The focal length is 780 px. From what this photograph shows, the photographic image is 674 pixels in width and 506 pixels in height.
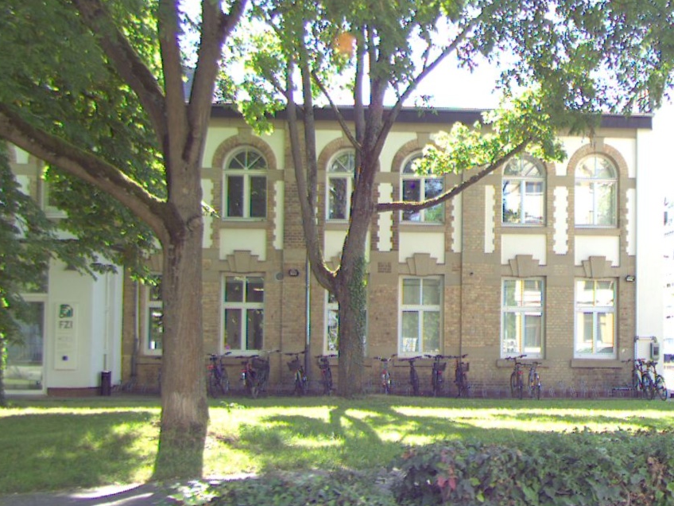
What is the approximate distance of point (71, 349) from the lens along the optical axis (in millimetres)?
20549

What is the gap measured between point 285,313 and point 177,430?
13.0 meters

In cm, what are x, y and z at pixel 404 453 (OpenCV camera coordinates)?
(73, 206, 823)

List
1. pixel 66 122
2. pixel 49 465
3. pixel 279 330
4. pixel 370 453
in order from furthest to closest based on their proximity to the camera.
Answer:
pixel 279 330 > pixel 66 122 > pixel 370 453 > pixel 49 465

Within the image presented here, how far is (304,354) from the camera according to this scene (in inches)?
862

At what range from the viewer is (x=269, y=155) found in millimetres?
22776

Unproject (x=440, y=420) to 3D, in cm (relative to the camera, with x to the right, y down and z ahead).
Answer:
(153, 238, 1135)

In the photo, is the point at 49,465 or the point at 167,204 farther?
the point at 167,204

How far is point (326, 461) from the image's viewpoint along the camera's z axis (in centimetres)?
777

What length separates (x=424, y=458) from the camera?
8.00m

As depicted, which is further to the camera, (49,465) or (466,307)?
(466,307)

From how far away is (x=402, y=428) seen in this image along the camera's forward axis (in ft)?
34.5

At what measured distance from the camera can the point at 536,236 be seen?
21870 millimetres

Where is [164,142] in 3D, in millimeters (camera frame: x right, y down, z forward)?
(-1903, -1186, 9398)

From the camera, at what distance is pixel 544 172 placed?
22.0 meters

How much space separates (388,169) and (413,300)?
11.9 ft

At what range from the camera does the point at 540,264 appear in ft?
71.4

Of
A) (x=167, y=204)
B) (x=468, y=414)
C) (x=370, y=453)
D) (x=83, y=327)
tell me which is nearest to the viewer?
(x=370, y=453)

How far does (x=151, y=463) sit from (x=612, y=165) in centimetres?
1794

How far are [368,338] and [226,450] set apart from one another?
45.5 ft

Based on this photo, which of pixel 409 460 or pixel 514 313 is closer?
pixel 409 460

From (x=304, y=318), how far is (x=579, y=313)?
26.0ft

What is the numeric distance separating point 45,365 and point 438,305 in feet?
33.6
